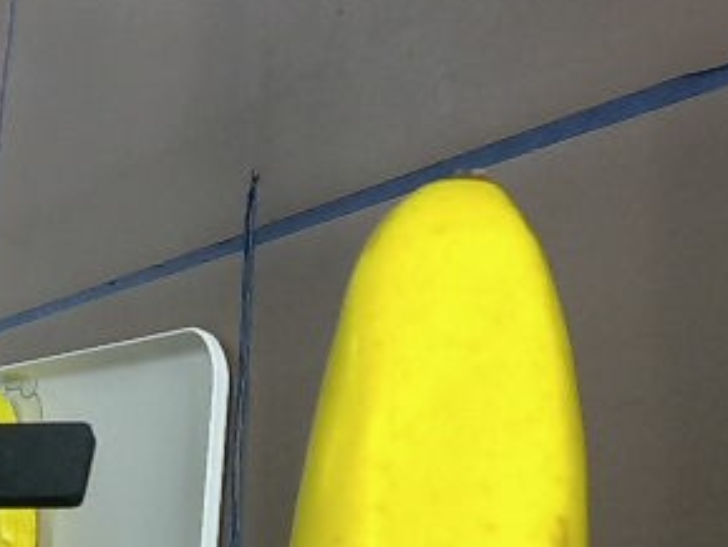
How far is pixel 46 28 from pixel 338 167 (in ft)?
1.508

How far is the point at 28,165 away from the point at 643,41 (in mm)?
609

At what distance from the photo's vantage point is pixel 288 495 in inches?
22.92

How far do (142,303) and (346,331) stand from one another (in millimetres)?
599

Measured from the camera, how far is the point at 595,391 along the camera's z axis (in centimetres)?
44.4

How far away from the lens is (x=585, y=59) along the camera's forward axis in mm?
478

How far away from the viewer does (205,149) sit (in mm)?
709

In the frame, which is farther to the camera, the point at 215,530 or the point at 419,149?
the point at 215,530

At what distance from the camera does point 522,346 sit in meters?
0.148

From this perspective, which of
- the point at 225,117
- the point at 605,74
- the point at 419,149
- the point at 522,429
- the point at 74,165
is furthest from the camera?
the point at 74,165

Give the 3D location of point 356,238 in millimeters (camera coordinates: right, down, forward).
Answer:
(-4, -18, 576)

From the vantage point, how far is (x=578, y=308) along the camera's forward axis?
45.8 cm

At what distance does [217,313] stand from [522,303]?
524 mm

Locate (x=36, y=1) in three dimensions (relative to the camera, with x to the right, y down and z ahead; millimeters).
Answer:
(-280, -233, 980)

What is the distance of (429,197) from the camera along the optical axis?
17.1 centimetres

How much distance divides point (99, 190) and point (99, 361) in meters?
0.131

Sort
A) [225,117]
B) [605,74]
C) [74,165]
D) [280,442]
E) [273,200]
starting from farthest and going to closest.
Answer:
[74,165] > [225,117] > [273,200] > [280,442] > [605,74]

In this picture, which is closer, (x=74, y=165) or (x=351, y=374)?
(x=351, y=374)

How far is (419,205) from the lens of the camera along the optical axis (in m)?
0.170

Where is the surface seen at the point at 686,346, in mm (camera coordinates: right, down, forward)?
(113, 26, 417)

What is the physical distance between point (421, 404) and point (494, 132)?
382 mm

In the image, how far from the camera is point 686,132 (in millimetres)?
433
